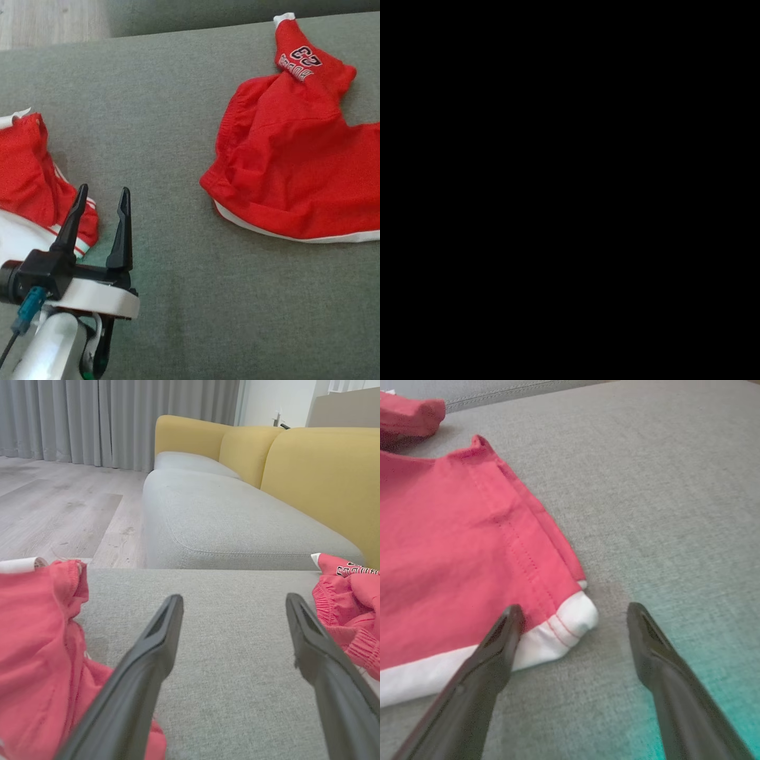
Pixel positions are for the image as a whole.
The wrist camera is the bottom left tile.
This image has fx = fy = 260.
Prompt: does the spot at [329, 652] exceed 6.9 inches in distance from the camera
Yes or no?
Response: no

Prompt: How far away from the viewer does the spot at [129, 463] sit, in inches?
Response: ~130.7 inches

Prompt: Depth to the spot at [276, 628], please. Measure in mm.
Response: ~251 millimetres

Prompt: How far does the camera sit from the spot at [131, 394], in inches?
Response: ~118.9 inches

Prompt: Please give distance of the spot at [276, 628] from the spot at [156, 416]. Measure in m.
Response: ~3.450 metres

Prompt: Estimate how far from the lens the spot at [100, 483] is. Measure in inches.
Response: ~97.1 inches

